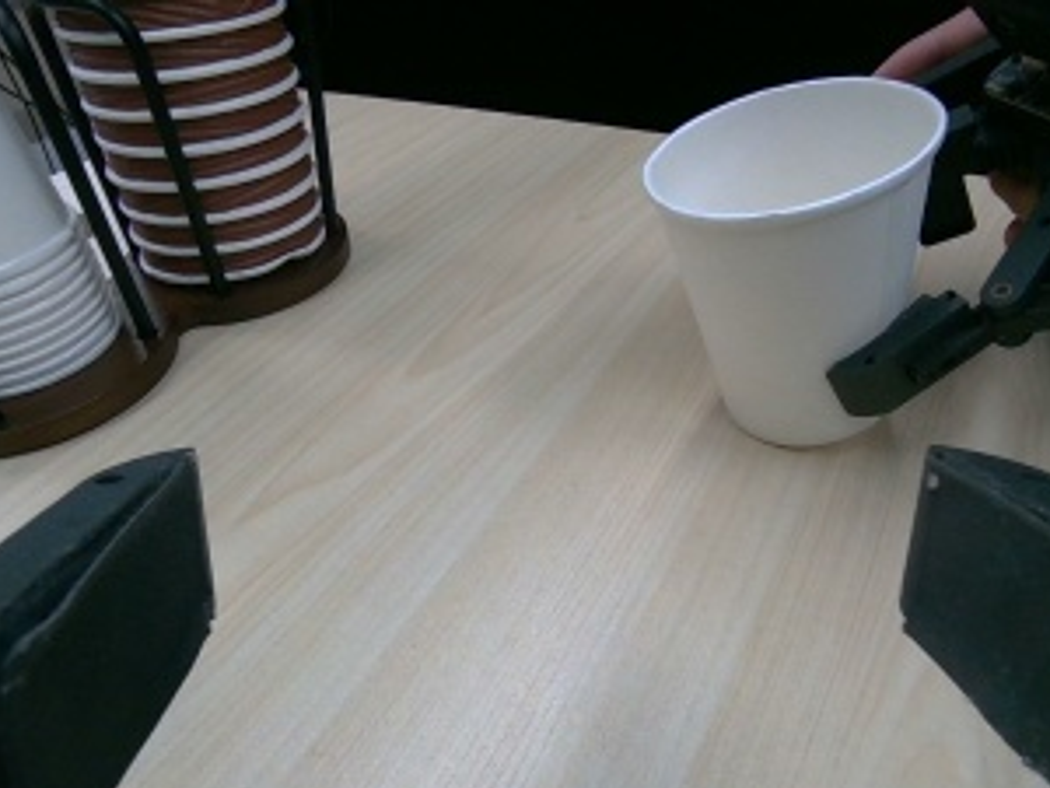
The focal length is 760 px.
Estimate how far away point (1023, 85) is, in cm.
22.1
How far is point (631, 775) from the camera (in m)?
0.172
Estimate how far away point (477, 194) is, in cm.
42.0
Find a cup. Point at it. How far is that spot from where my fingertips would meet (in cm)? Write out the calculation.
Where the fingertips would meet: at (561, 471), depth ≈ 11.4 cm
Cup: at (806, 246), depth ≈ 19.6 cm
Ahead = object depth - fingertip depth = 19.6 - 11.4 = 8.2 cm
Right of the fingertips ≈ 7.0 cm
Down from the fingertips ≈ -5.2 cm
Straight-line distance = √(ahead² + right² + down²) = √(8.2² + 7.0² + (-5.2)²) = 12.0 cm
